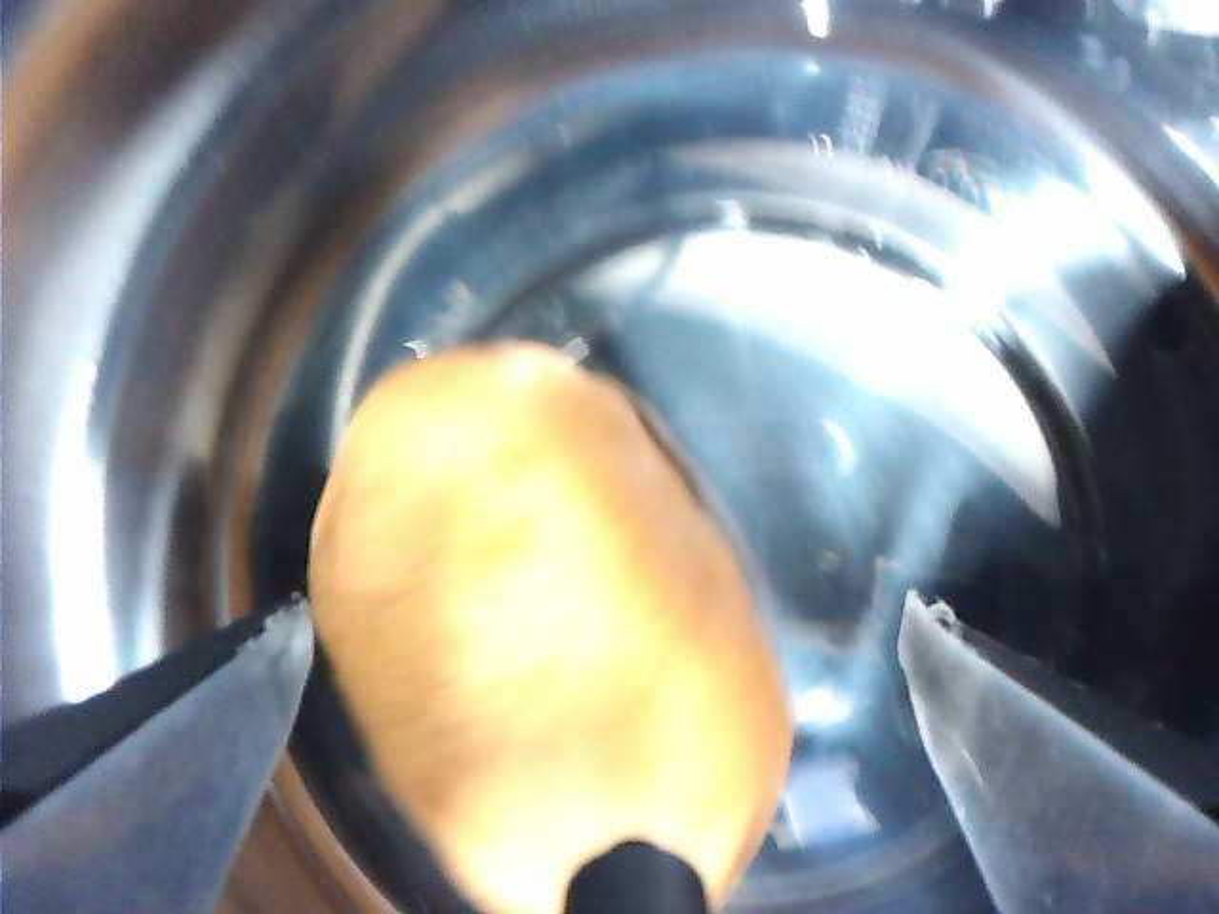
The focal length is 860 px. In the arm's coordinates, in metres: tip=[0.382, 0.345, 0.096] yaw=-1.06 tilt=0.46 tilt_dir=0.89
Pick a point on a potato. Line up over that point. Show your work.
Potato: at (543, 631)
Going straight down, the gripper lands at: (624, 620)
Error right in the image: about -0.003 m
Error up in the image: about 0.003 m
Image right, in the arm's axes = (cos(yaw), sin(yaw)) = (cos(-1.06), sin(-1.06)) = (0.489, -0.872)
Image up, in the arm's axes = (-sin(yaw), cos(yaw)) = (0.872, 0.489)
Move = error right * image right + error up * image up = -0.003 * (0.489, -0.872) + 0.003 * (0.872, 0.489) = (0.001, 0.004) m
Target = tip + move = (0.382, 0.345) + (0.001, 0.004) = (0.383, 0.349) m
Distance to move = sqrt(0.001^2 + 0.004^2) = 0.004 m
Lined up already (within 0.02 m)? 0.004 < 0.02, so yes
